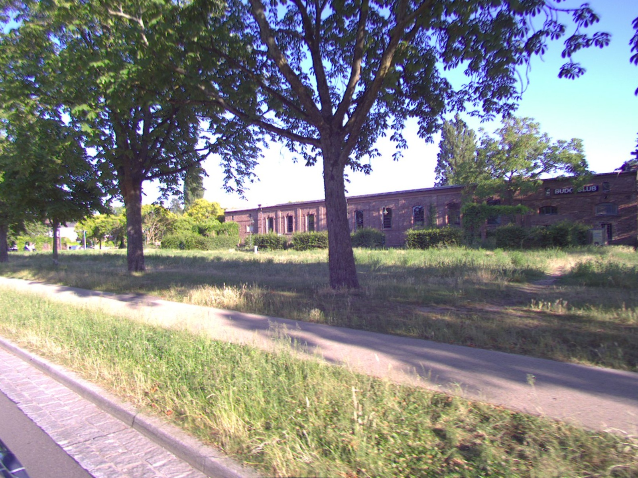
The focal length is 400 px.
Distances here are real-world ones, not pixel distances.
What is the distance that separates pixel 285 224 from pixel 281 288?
2070 inches

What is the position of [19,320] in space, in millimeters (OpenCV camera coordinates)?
(-5783, 1529, 7419)

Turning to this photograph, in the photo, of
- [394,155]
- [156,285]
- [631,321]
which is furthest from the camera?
[156,285]

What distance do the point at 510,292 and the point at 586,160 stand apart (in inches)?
1279

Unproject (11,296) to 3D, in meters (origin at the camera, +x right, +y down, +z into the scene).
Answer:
(-8.03, 1.48, 10.01)

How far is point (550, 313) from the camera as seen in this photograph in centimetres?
638

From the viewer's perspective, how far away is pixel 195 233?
5787cm

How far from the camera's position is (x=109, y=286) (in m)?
12.9

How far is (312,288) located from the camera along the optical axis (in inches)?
369

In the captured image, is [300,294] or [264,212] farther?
[264,212]

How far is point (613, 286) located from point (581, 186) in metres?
30.2

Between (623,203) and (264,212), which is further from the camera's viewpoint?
(264,212)

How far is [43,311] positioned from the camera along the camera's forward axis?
8315mm

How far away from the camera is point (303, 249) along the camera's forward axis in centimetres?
4075

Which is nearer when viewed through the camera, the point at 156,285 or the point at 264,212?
the point at 156,285

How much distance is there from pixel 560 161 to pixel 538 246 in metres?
10.9

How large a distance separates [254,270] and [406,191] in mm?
35537

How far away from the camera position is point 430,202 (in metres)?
47.5

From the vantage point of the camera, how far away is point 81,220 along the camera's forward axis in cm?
2314

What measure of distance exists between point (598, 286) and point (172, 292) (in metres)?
10.3

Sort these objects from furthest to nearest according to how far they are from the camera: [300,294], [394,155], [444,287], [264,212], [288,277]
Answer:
[264,212], [288,277], [394,155], [444,287], [300,294]

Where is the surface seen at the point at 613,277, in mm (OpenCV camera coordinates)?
(6679, 839, 9401)

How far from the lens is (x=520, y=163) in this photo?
36605 millimetres
